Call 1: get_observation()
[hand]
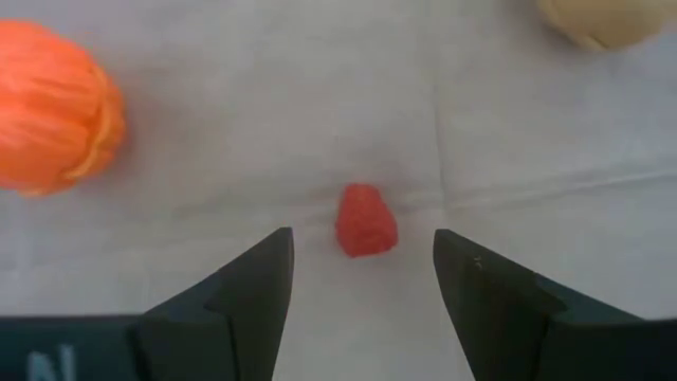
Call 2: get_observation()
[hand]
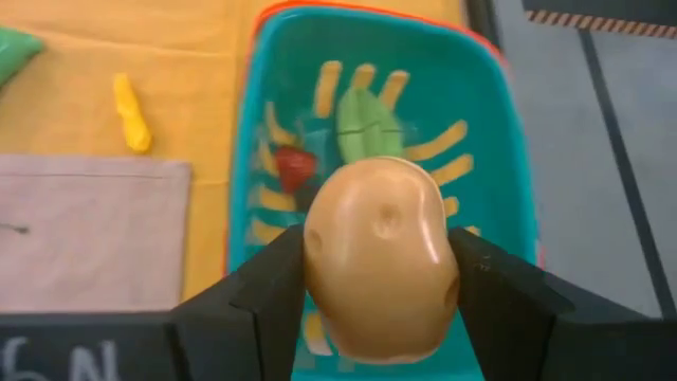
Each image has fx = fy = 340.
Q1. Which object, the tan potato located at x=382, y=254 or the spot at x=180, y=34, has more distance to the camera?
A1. spot at x=180, y=34

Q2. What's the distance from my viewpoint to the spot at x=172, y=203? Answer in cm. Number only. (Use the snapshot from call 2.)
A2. 24.9

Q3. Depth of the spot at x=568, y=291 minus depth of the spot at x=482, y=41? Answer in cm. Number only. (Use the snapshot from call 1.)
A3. -6.6

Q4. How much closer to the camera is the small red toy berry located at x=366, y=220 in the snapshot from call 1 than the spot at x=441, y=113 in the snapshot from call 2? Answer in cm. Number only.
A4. 14.5

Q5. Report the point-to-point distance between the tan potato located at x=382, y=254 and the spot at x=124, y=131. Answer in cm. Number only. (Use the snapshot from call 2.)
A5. 24.5

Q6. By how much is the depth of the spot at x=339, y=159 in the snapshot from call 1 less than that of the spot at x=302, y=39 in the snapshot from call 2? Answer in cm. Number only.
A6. 8.5

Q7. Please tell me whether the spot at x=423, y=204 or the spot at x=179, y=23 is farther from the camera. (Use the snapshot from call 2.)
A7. spot at x=179, y=23

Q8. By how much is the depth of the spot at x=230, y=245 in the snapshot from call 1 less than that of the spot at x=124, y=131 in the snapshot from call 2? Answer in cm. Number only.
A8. 12.1

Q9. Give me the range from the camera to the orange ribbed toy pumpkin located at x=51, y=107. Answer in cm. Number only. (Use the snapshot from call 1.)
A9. 9.4

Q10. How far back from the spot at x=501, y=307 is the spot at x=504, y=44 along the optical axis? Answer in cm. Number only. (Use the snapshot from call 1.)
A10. 5.9

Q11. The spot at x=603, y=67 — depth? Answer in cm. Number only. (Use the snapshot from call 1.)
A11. 13.4

